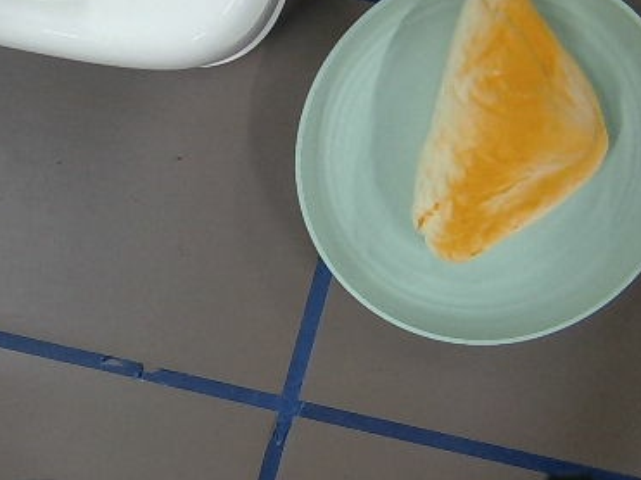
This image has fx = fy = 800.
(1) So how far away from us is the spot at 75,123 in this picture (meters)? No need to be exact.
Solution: Roughly 0.43 meters from the viewpoint.
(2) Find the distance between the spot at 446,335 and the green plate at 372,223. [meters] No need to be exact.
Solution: Close to 0.07 meters.
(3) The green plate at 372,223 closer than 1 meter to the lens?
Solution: yes
